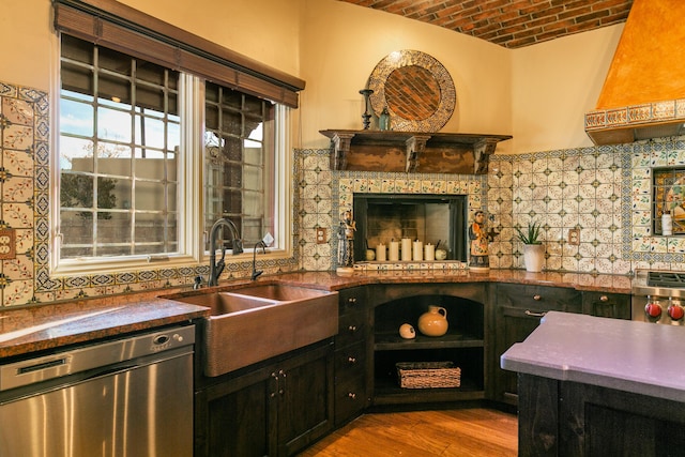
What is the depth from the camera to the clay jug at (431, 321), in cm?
301.0
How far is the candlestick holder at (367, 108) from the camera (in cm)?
316.2
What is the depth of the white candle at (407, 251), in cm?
338.9
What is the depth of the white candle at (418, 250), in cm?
340.4
